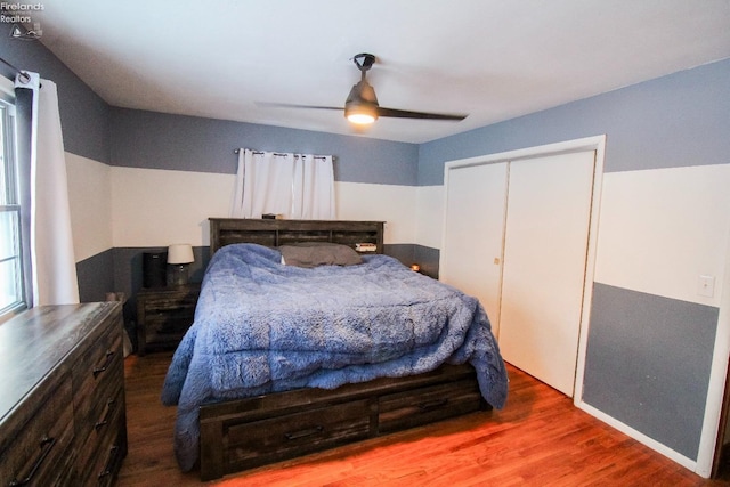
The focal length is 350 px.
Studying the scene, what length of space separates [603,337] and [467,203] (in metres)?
1.84

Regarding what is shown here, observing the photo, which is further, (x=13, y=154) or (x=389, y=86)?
(x=389, y=86)

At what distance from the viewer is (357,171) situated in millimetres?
4379

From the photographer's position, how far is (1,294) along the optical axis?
5.82 ft

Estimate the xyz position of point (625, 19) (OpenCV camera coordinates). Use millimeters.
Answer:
(1173, -1006, 1572)

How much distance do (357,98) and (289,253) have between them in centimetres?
186

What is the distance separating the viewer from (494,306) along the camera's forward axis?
138 inches

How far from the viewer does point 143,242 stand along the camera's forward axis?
354 cm

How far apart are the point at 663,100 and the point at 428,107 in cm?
158

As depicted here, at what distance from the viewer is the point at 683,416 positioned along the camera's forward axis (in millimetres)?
2066

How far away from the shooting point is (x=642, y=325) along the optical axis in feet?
7.41

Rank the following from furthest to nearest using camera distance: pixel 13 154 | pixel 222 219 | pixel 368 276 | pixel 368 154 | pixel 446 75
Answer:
pixel 368 154 → pixel 222 219 → pixel 368 276 → pixel 446 75 → pixel 13 154

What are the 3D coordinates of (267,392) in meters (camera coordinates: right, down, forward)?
(-0.53, 0.82, 1.91)

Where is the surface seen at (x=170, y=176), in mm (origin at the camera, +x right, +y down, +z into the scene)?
(-1995, -690, 3584)

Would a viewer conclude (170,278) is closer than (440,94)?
No

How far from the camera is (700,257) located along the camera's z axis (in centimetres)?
199

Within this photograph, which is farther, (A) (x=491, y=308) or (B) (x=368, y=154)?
(B) (x=368, y=154)

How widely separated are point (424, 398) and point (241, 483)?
1167 mm

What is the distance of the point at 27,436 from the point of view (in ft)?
3.03

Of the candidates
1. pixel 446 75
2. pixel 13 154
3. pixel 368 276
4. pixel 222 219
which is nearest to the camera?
pixel 13 154

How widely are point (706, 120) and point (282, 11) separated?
7.79 ft

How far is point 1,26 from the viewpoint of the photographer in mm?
1637

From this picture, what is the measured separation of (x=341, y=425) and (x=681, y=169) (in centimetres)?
253
